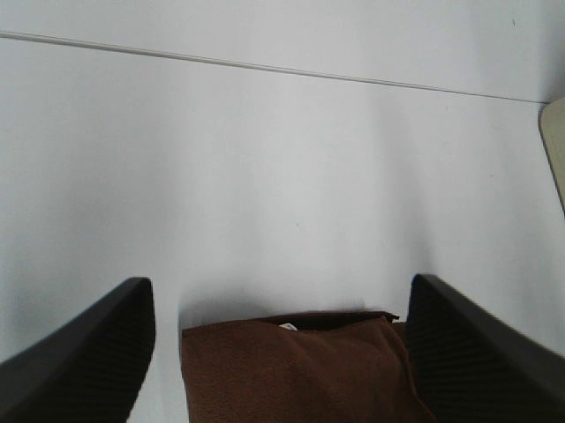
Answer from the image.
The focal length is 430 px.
How much distance lies between the surface at (118,256) and the surface at (53,111), point to point in cm?
=> 9.7
is the surface at (18,367) closer than 3.3 centimeters to the camera
(Y/N)
=> N.
What's the distance to the surface at (118,256) from the camera position in cm?
=> 26.9
Please estimate how far the surface at (432,30) lies from the surface at (124,97). Use cm.
=> 31.2
How far is the surface at (173,89) located from the surface at (308,152) in cm?
=> 11.3
From the camera, how far is the surface at (173,89) in cm?
=> 30.5
